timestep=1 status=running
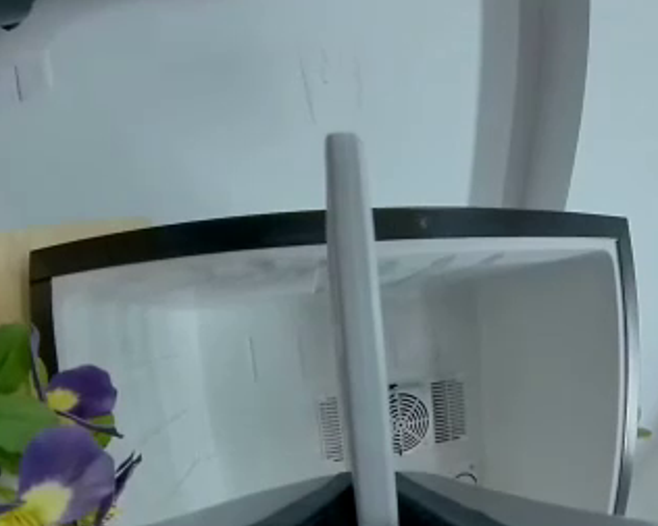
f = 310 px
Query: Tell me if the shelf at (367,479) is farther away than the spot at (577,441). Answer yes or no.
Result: no
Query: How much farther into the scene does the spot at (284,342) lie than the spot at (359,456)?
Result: 286mm
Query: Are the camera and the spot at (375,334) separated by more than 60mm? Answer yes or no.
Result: yes
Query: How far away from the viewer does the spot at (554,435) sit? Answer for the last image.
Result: 233mm
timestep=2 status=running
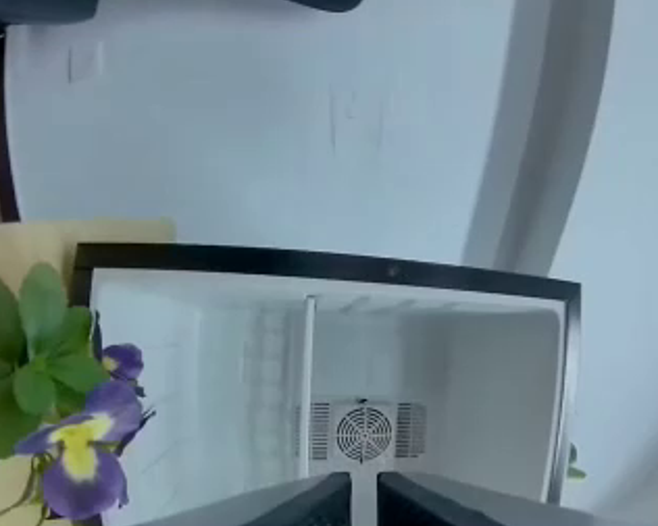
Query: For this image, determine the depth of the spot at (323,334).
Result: 415mm
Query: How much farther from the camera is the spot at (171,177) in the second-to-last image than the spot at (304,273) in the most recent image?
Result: 382mm
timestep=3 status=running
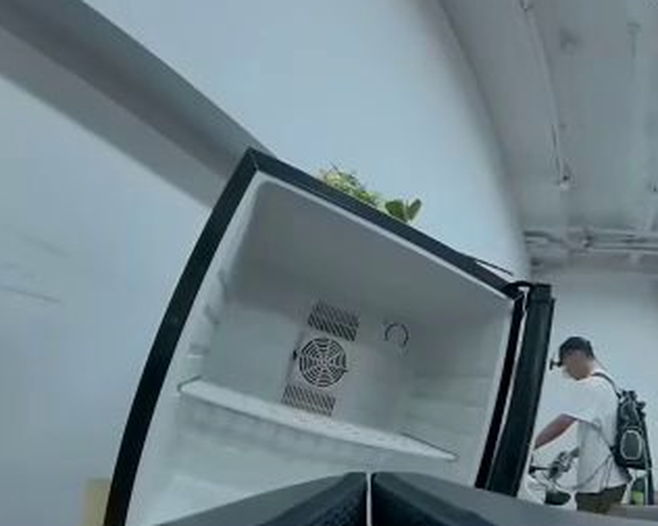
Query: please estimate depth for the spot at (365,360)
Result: 513mm
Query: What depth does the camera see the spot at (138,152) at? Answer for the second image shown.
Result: 651mm
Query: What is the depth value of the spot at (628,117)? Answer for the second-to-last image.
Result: 474mm
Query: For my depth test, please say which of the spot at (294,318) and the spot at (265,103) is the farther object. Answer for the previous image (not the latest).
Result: the spot at (265,103)
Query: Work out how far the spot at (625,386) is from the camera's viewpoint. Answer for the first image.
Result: 177mm
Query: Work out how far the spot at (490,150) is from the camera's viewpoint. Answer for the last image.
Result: 1978mm
